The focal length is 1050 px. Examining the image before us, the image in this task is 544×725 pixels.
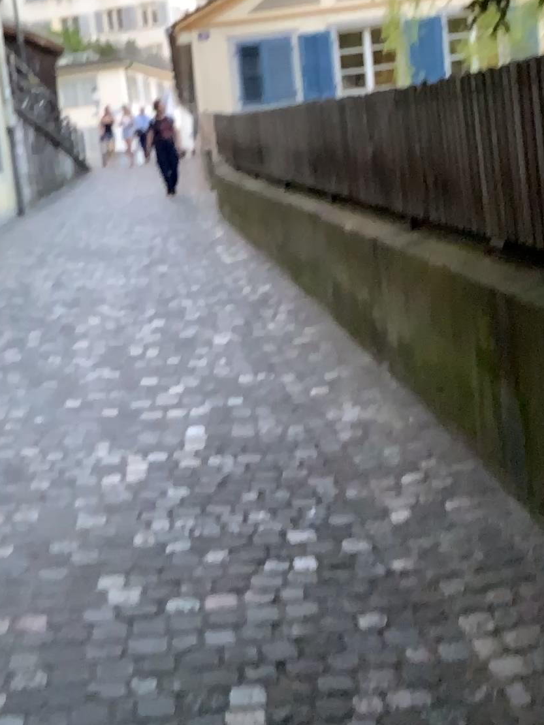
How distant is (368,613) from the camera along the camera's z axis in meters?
3.02

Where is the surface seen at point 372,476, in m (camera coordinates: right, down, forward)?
(0.38, 0.43, 4.05)

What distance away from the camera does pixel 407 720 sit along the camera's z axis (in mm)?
2511

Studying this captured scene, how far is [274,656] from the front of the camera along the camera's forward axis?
2810 millimetres

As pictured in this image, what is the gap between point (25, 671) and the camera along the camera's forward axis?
109 inches

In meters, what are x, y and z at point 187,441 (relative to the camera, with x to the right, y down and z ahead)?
(-0.37, 0.34, 4.56)

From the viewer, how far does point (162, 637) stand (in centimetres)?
294

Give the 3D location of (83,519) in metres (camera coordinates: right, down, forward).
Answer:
(-0.68, 0.57, 3.78)

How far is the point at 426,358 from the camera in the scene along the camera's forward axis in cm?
446

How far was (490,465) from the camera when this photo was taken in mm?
3789

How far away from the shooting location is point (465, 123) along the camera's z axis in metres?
3.80

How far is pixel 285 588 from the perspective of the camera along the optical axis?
320 centimetres
